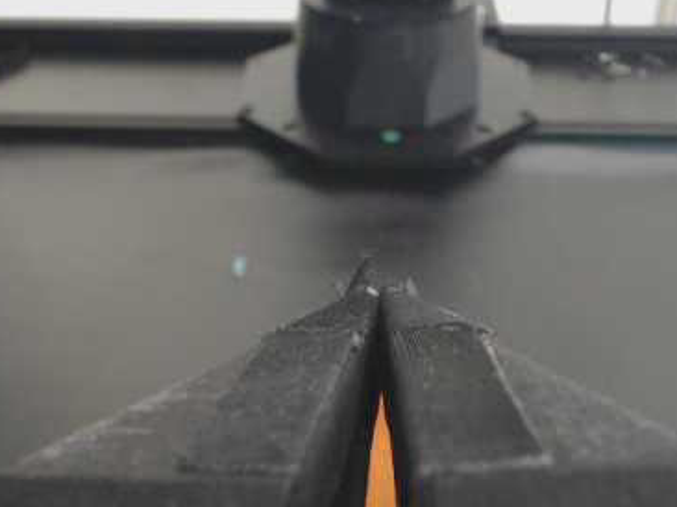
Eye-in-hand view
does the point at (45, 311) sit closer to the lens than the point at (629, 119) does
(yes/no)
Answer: Yes.
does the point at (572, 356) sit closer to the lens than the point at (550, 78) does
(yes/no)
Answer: Yes.
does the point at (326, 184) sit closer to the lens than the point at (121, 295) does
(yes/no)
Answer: No.
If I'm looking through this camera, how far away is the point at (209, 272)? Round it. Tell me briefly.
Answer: Approximately 61 cm.
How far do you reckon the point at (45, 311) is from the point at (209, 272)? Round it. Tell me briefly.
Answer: Somewhere around 8 cm.
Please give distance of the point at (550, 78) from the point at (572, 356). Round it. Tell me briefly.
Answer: It comes to 33 cm.
